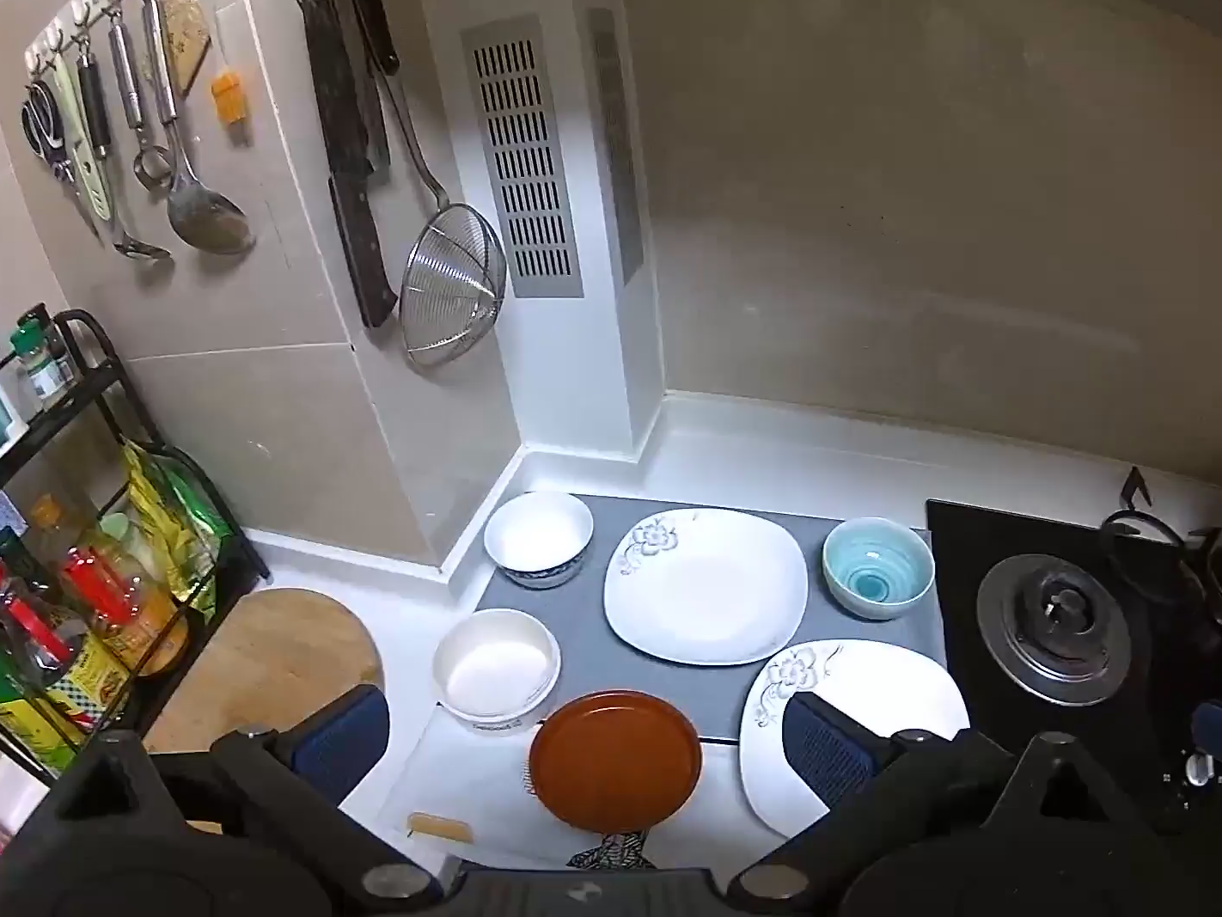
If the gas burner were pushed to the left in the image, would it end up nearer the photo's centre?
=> Yes
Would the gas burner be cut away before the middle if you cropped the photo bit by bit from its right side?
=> Yes
